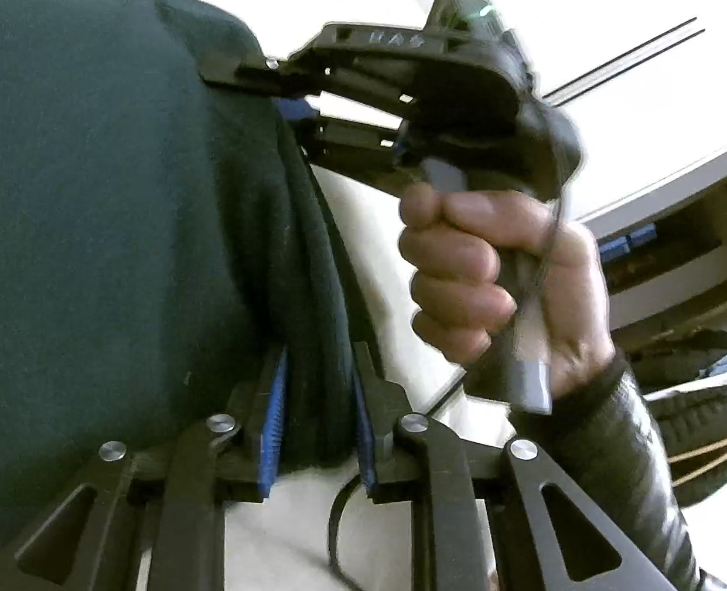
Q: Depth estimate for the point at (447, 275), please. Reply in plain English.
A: The point at (447, 275) appears at a camera distance of 14.6 centimetres.
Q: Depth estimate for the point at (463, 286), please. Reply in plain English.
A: The point at (463, 286) appears at a camera distance of 14.4 centimetres.
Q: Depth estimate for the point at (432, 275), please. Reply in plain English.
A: The point at (432, 275) appears at a camera distance of 15.1 centimetres.
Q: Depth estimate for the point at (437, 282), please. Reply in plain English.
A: The point at (437, 282) appears at a camera distance of 15.0 centimetres.
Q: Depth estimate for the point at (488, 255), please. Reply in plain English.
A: The point at (488, 255) appears at a camera distance of 13.7 centimetres.
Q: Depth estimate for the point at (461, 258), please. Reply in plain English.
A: The point at (461, 258) appears at a camera distance of 14.0 centimetres.
